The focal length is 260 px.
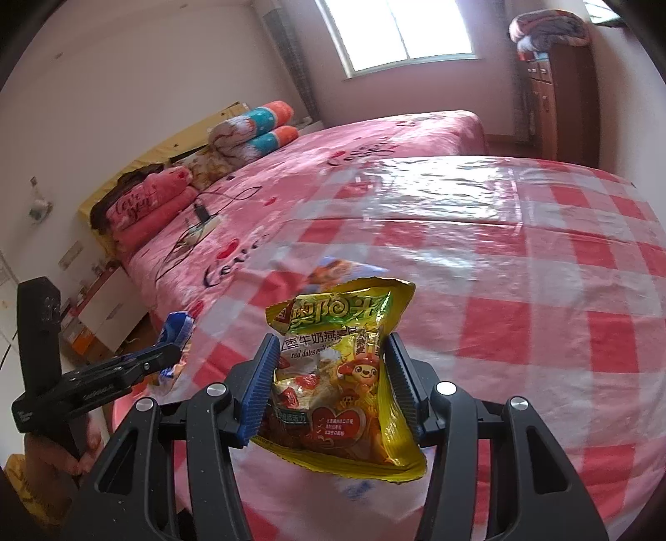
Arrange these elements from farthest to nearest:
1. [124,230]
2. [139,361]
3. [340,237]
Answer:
[124,230]
[340,237]
[139,361]

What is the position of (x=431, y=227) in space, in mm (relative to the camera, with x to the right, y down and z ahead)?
(106, -53, 267)

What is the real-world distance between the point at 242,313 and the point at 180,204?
4.979 ft

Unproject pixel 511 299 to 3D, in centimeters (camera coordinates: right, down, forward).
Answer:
(14.1, 1.9, 17.0)

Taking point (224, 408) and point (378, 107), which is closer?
point (224, 408)

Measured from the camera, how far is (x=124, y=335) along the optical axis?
1.30 metres

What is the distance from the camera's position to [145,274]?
85.7cm

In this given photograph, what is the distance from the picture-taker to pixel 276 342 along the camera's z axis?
111mm

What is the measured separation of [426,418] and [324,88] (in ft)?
10.26

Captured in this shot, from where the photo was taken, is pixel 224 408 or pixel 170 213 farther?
pixel 170 213

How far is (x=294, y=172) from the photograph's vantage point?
1.00 meters

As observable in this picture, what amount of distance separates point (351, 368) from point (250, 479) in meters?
0.14

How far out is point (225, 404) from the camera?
0.223 ft

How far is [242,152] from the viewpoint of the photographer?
1686 mm

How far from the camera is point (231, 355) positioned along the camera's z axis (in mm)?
230

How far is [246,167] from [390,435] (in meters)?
1.90

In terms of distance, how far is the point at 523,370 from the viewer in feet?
0.42

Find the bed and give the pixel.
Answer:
(375,137)
